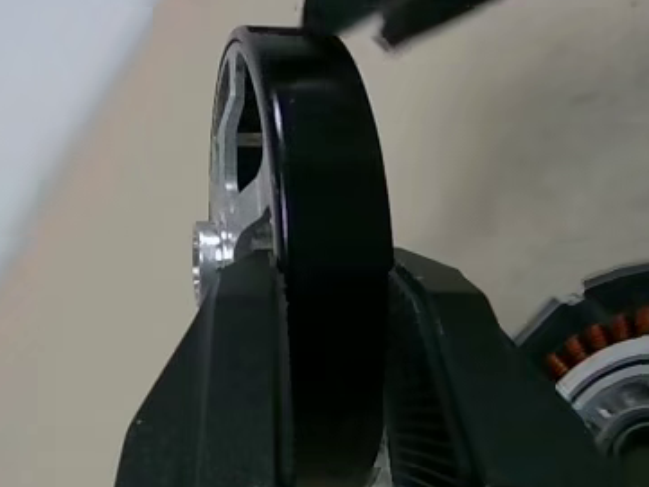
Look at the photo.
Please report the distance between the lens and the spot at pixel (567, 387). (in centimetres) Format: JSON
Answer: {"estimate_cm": 17.7}
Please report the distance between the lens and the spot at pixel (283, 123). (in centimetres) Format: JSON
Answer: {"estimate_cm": 9.4}
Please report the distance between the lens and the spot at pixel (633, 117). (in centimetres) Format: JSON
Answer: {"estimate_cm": 24.0}
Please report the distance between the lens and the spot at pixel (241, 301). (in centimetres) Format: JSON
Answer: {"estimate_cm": 7.5}
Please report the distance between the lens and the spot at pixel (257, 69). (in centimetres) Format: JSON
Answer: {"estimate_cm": 10.7}
